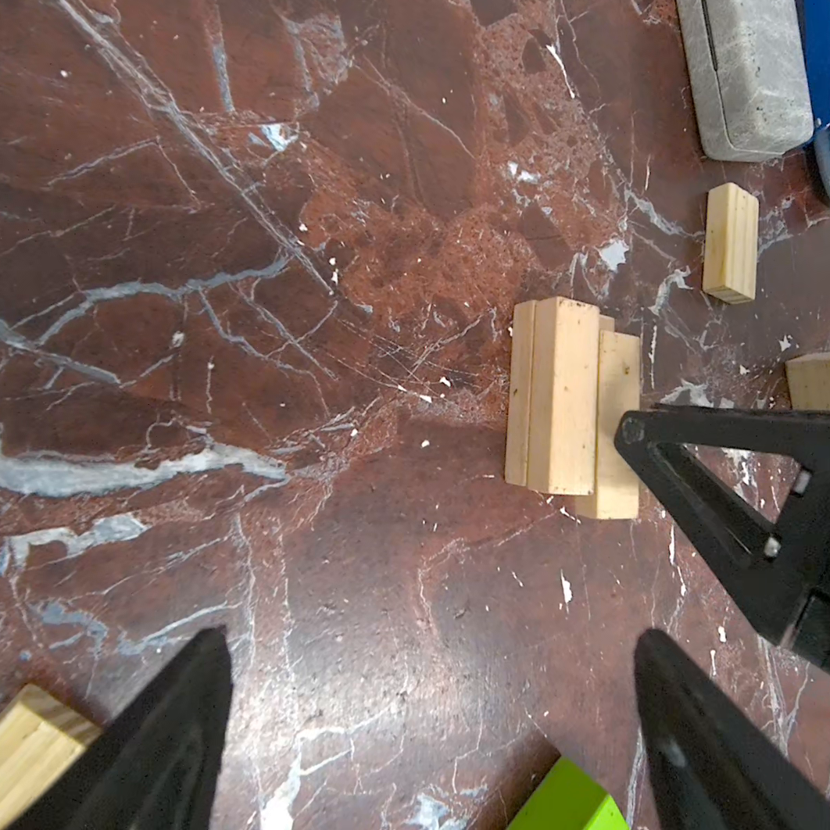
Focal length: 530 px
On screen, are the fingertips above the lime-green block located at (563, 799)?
yes
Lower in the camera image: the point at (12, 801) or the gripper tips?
the point at (12, 801)
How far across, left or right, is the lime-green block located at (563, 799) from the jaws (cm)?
5.3 centimetres to the right
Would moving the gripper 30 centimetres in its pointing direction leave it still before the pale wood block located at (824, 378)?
no
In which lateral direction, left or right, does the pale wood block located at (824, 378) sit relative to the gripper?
right
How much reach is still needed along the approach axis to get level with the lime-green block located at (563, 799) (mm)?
around 57 millimetres
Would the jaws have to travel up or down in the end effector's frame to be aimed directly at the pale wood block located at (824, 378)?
down
